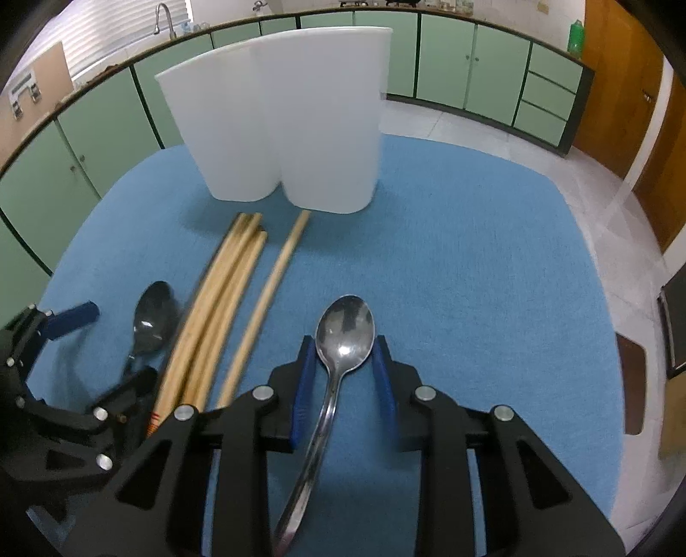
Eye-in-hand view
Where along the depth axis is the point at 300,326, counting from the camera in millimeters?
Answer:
144
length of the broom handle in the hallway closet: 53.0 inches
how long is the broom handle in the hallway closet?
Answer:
the broom handle is 53.0 inches long.
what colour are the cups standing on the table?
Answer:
the cups are white.
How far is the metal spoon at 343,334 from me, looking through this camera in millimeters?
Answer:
133
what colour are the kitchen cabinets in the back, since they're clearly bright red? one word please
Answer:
green
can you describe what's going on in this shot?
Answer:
a dark gripper is reaching over a blue surface with a spoon between its jaws. some wooden sticks, another spoon and white cups are also on the surface. behind it there's a kitchen with cabinets, a faucet and a light tiled floor.
